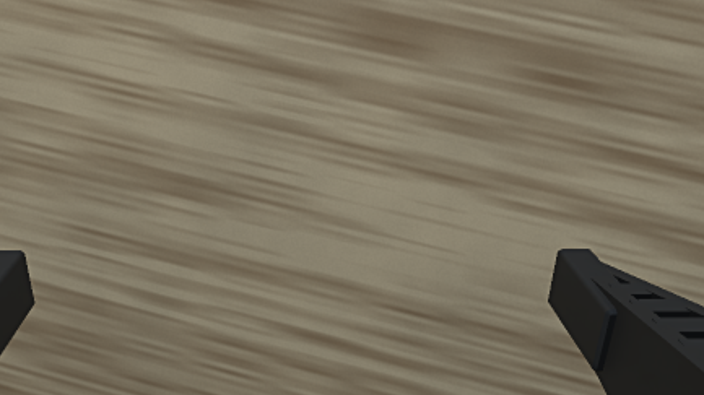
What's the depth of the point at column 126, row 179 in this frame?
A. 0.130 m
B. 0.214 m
B.
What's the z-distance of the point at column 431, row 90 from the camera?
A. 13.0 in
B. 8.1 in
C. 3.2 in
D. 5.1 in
B.
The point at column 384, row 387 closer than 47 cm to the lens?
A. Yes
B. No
A.
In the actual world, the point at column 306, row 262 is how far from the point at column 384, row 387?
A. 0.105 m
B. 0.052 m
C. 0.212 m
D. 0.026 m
B.
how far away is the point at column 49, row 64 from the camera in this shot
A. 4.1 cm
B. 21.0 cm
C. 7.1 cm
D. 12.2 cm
B.
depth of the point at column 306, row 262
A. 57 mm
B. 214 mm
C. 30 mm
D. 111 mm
B.
